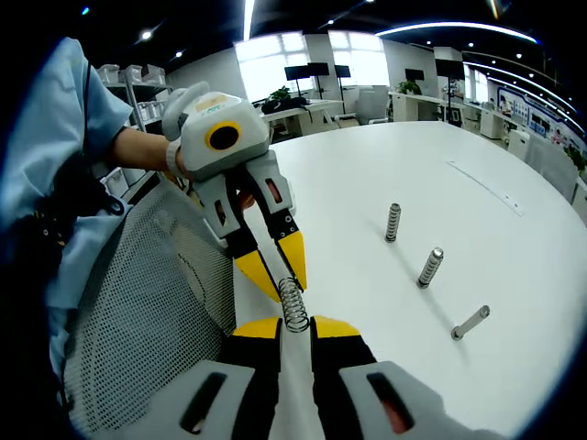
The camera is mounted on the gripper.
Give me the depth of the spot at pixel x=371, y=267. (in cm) Approximately 23.1 cm.
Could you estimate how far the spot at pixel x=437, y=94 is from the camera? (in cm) Approximately 314.9 cm.
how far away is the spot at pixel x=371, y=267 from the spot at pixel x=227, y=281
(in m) I get 0.230 m.
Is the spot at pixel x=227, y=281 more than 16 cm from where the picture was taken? yes
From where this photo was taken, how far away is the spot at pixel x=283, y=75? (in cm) That's 336.5 cm.
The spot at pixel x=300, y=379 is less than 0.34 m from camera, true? yes
